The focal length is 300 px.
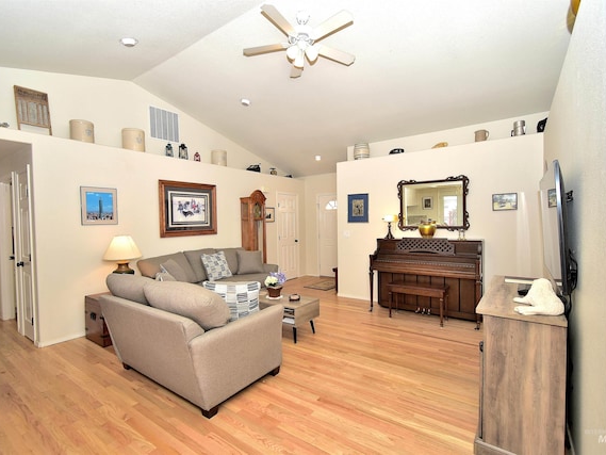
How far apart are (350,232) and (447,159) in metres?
1.93

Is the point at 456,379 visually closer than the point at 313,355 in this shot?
Yes

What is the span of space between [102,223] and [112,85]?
212cm

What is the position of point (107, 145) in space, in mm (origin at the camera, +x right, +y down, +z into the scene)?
(-2883, -1204, 4348)

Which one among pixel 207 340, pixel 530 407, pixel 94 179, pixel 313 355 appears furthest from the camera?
pixel 94 179

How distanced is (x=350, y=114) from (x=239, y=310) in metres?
3.51

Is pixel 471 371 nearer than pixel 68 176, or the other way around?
pixel 471 371

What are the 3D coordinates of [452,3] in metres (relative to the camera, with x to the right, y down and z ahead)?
(1.33, -2.00, 2.73)

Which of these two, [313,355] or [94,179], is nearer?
[313,355]

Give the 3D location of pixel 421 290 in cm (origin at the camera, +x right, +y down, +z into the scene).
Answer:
(160, 85, 414)

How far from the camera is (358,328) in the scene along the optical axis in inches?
153

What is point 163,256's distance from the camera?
15.0 ft

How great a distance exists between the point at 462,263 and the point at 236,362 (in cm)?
324

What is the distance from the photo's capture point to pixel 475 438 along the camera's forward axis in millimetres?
1849

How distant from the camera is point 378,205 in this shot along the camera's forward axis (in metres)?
5.14

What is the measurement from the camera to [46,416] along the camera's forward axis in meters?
2.15

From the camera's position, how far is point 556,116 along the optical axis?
2.69 meters

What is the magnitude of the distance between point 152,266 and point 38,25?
2861mm

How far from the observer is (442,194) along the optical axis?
15.2 feet

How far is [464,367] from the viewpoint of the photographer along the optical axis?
287 cm

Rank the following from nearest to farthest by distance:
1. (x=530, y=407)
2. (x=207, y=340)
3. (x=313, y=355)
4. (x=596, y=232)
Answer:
(x=596, y=232) < (x=530, y=407) < (x=207, y=340) < (x=313, y=355)

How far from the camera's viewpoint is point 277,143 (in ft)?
20.1

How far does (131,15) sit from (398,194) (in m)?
4.09
